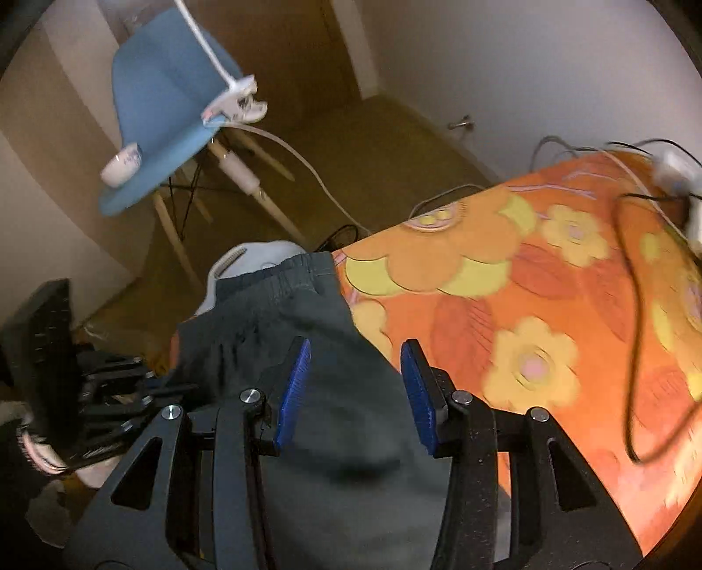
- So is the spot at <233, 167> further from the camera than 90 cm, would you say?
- No
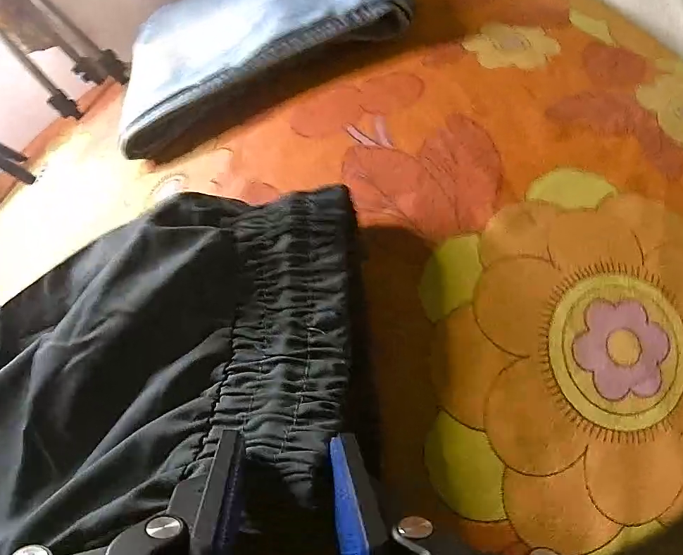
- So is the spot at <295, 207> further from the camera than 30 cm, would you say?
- No
